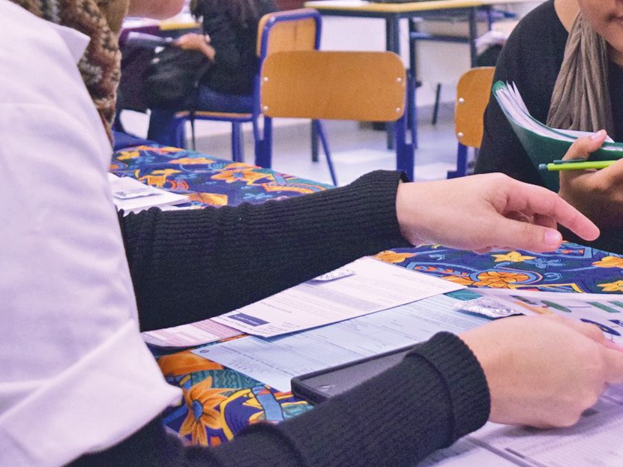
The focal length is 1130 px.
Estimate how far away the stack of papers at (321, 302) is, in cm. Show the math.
Endpoints: (212, 320), (459, 286)
True size ≈ 25.7 cm
Size in the image = √((459 - 212)² + (320 - 286)²) = 249 px
Distance from the camera = focal length × true size / size in the image = 1130 × 25.7 / 249 = 116.6 cm
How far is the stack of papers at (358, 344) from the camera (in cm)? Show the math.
Endpoints: (197, 353), (478, 293)
True size ≈ 26.0 cm
Size in the image = √((478 - 197)² + (353 - 293)²) = 287 px
Distance from the camera = focal length × true size / size in the image = 1130 × 26.0 / 287 = 102.4 cm
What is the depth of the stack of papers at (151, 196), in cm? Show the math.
Endpoints: (108, 176), (190, 203)
True size ≈ 12.0 cm
Size in the image = √((190 - 108)² + (203 - 176)²) = 86 px
Distance from the camera = focal length × true size / size in the image = 1130 × 12.0 / 86 = 157.7 cm
